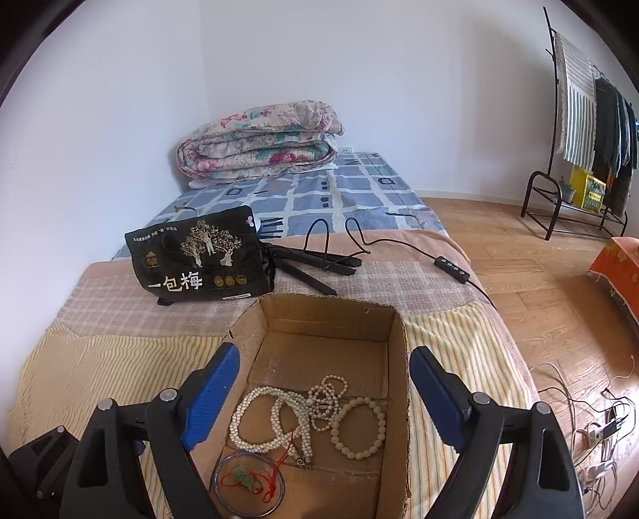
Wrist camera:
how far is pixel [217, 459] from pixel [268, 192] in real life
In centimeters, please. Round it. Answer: 81
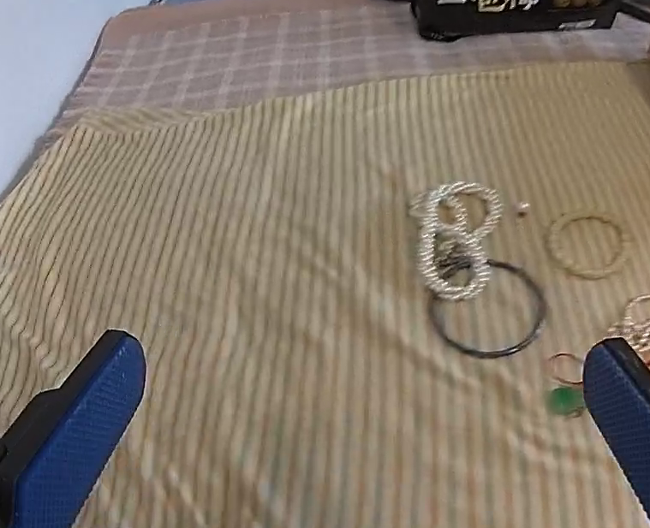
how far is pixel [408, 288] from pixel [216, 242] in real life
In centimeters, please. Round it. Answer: 14
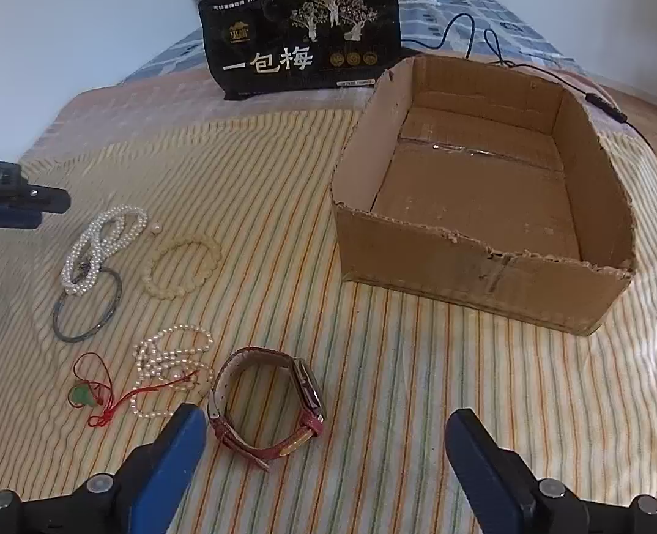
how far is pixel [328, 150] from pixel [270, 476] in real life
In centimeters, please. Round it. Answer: 27
